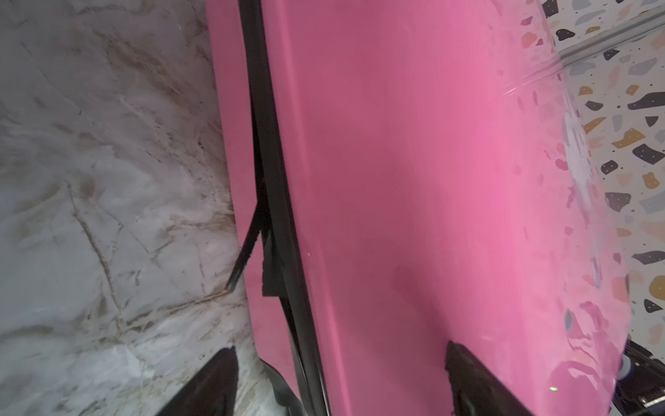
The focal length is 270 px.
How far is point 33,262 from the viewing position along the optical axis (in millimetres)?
179

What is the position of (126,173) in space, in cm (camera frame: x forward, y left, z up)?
(21.4, 15.6, 2.5)

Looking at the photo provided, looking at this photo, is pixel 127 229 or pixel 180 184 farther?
pixel 180 184

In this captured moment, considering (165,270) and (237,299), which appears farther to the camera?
(237,299)

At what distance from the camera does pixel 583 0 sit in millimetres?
473

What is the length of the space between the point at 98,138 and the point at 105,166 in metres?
0.020

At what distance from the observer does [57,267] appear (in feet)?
0.609

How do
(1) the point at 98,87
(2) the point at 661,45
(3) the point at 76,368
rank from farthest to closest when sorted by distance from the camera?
1. (2) the point at 661,45
2. (1) the point at 98,87
3. (3) the point at 76,368

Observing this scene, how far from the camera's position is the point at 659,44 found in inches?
20.19

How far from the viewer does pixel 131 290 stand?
0.208m

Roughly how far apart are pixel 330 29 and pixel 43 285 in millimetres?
228

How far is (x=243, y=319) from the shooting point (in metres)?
0.258

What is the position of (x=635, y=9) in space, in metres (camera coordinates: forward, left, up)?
(0.496, -0.590, 0.361)

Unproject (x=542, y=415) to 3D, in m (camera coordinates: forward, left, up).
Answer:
(0.134, -0.108, -0.099)

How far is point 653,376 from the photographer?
270mm

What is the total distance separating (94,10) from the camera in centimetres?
21.2

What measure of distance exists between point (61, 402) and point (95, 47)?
23.0cm

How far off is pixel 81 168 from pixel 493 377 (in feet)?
0.860

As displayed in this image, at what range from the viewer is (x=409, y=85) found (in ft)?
0.295

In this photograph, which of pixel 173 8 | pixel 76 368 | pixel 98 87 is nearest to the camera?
pixel 76 368

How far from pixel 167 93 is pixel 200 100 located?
2.6cm

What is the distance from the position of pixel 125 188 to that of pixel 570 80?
877 millimetres

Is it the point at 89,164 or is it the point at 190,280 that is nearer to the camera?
the point at 89,164
